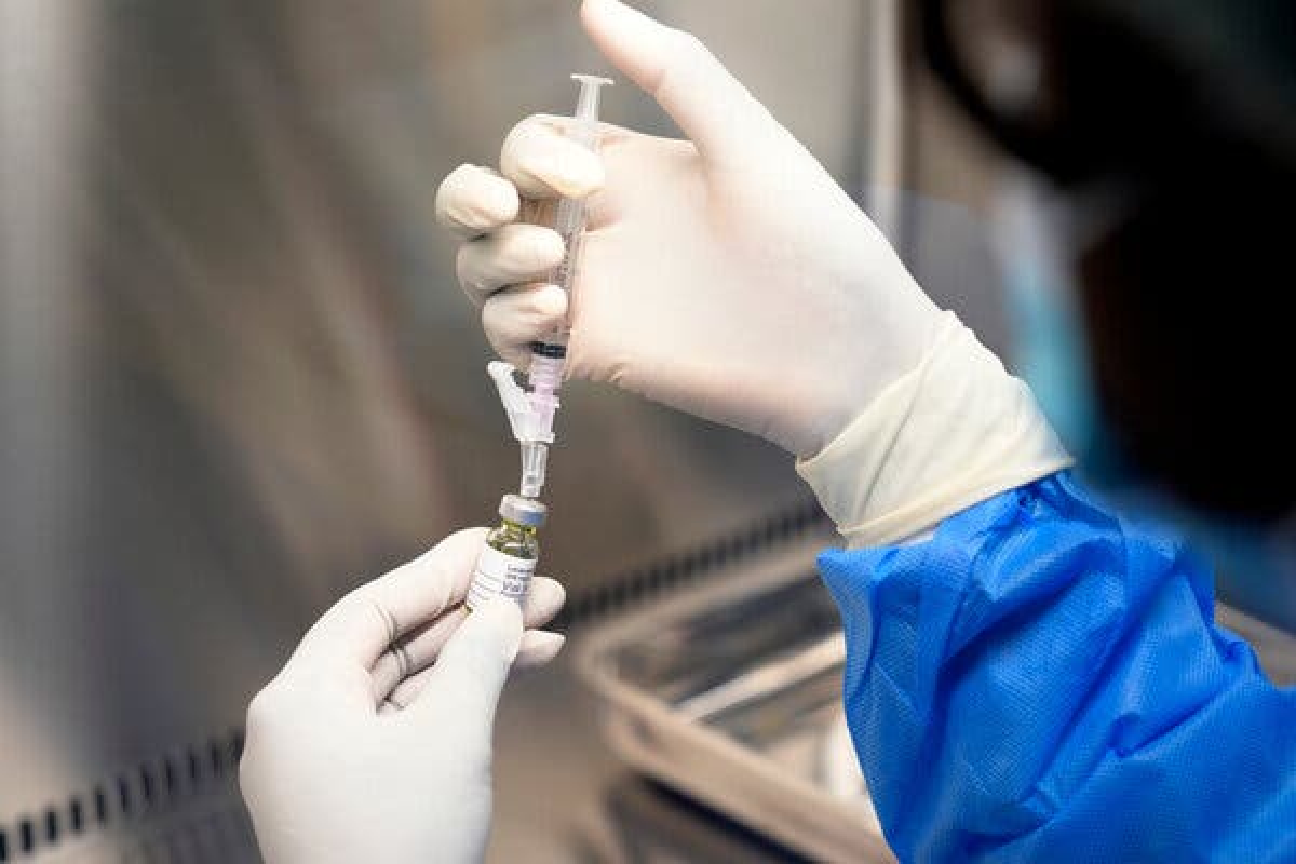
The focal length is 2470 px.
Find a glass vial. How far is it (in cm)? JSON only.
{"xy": [508, 551], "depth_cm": 71.8}
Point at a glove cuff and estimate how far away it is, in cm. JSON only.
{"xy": [934, 443], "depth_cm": 72.9}
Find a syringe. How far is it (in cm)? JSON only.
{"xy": [551, 346], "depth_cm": 74.3}
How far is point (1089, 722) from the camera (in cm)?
69.3
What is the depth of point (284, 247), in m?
0.843
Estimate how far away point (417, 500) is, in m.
0.917
